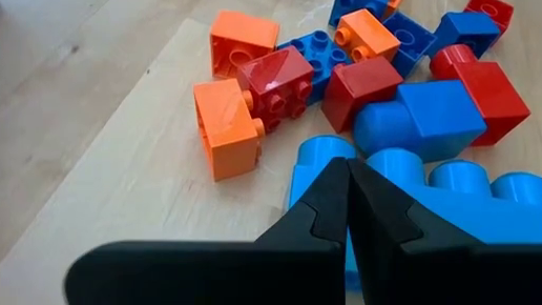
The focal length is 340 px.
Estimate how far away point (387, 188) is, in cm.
8.0
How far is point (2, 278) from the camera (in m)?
0.12
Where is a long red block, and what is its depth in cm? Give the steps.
Position in the image: (455, 64)
Edges: (453, 45), (504, 134)
Span in the image = √((504 − 453)² + (134 − 45)²) = 103 px
True span ≈ 5.7 cm
Distance = focal length × true span / span in the image = 340 × 5.7 / 103 = 18.8 cm
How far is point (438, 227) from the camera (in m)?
0.06
